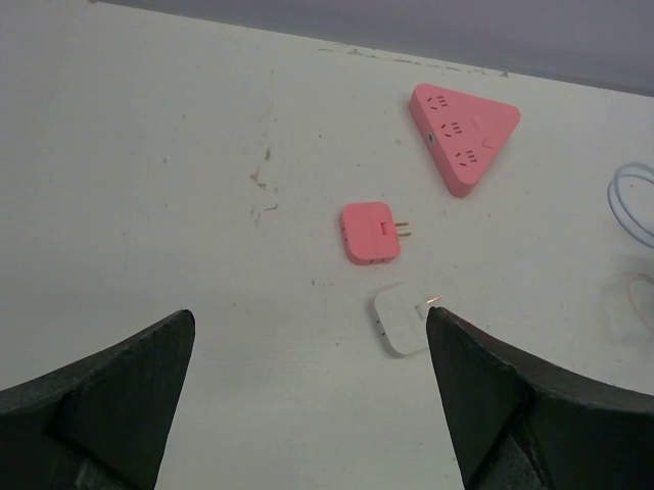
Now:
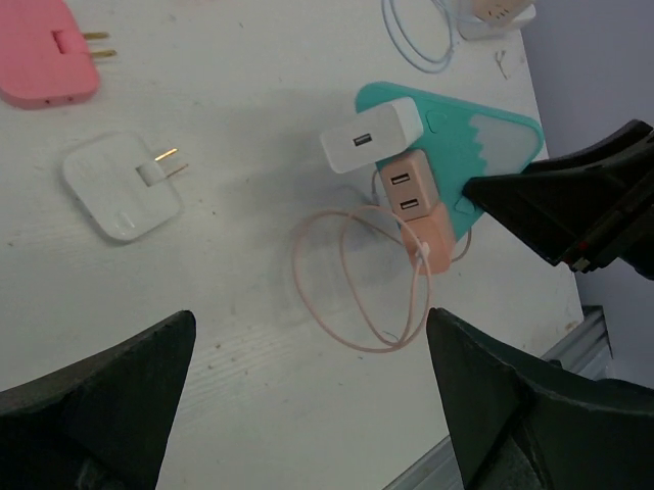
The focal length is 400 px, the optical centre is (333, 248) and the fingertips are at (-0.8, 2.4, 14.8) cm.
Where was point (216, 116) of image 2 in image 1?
[468, 276]
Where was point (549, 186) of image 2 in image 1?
out of view
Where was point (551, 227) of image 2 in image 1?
out of view
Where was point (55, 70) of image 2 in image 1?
[379, 243]
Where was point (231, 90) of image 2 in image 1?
[480, 258]
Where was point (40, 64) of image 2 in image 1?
[372, 240]
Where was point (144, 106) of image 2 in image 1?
[422, 267]
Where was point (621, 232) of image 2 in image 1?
out of view
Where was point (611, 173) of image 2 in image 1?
out of view
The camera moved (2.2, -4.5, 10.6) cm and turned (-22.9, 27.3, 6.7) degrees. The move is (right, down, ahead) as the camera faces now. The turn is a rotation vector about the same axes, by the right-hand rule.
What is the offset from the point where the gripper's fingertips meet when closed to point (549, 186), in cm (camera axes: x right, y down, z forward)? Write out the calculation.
In image 1: out of view, so can't triangulate
Depth by eye ~ 26.0 cm
Right of the camera ~ 14.2 cm
Down from the camera ~ -4.1 cm
From the fingertips = (right, down, depth) - fingertips = (14.2, -4.1, 26.0) - (-0.8, 2.4, 14.8) = (15.0, -6.5, 11.2) cm
Would the fingertips close on that exact spot? no
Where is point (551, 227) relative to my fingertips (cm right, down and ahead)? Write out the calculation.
In image 1: out of view, so can't triangulate
Depth by eye ~ 26.7 cm
Right of the camera = (x - centre x) * depth / focal length = (551 - 333) * 26.7 / 400 = 14.6 cm
Down from the camera = (y - centre y) * depth / focal length = (227 - 248) * 26.7 / 400 = -1.4 cm
From the fingertips = (right, down, depth) - fingertips = (14.6, -1.4, 26.7) - (-0.8, 2.4, 14.8) = (15.4, -3.8, 11.9) cm
Would the fingertips close on that exact spot? no
